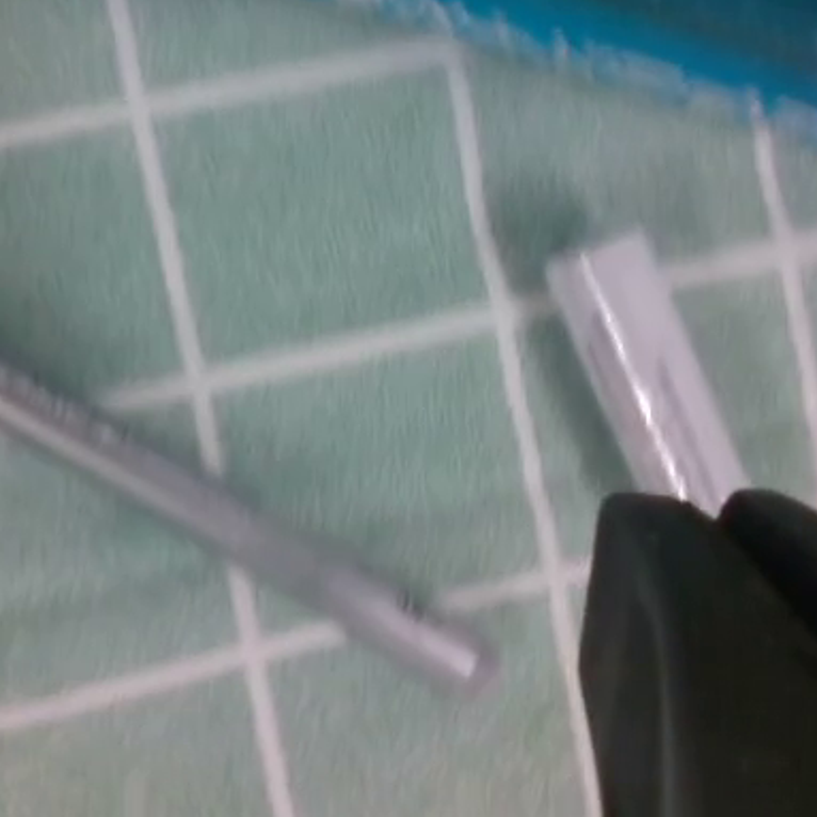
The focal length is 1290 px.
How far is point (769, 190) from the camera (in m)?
0.225
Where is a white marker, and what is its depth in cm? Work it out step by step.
Position in the image: (638, 370)
Edge pixels: (598, 401), (696, 360)
Span in pixels = √((696 - 598)² + (401 - 360)²) = 106 px
True span ≈ 1.8 cm
Depth = focal length · true span / span in pixels = 1290 · 1.8 / 106 = 21.9 cm
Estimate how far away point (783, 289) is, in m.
0.224
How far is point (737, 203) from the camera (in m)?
0.224
